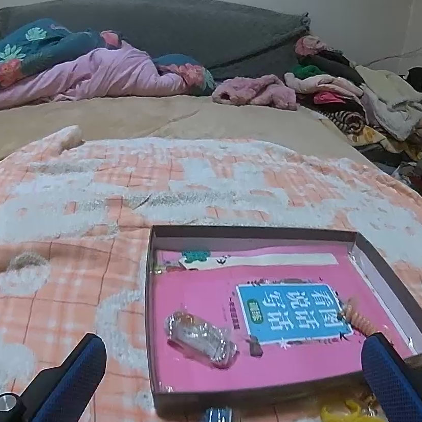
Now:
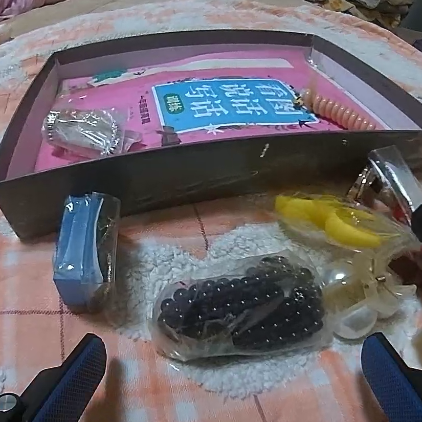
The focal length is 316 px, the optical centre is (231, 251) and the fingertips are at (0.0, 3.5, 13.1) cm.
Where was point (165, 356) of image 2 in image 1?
out of view
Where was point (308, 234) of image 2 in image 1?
out of view
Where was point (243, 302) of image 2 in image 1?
out of view
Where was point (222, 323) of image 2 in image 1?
out of view
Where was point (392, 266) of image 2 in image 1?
out of view
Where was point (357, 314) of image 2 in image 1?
out of view
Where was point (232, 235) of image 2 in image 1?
out of view
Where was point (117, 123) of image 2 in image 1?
[224, 337]
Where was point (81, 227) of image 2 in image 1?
out of view
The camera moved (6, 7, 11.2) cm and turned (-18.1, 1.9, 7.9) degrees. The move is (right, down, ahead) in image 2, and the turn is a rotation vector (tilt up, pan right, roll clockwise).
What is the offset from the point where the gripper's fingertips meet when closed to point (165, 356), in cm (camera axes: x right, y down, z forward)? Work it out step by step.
Match in image 1: out of view, so can't triangulate
Depth ~ 12.3 cm
Right of the camera ~ -2.7 cm
Down from the camera ~ 4.3 cm
From the fingertips = (right, down, depth) - fingertips = (-2.7, 4.3, 12.3) - (0.0, 3.5, 13.1) = (-2.7, 0.8, -0.8) cm
Between the fingers? maybe
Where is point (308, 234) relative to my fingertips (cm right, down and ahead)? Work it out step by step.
Match in image 1: out of view, so can't triangulate
Depth ~ 15.4 cm
Right of the camera = (x - centre x) * depth / focal length = (308 - 231) * 15.4 / 316 = 3.8 cm
Down from the camera = (y - centre y) * depth / focal length = (234 - 251) * 15.4 / 316 = -0.8 cm
From the fingertips = (right, down, depth) - fingertips = (3.8, -0.8, 15.4) - (0.0, 3.5, 13.1) = (3.8, -4.3, 2.3) cm
Between the fingers? no
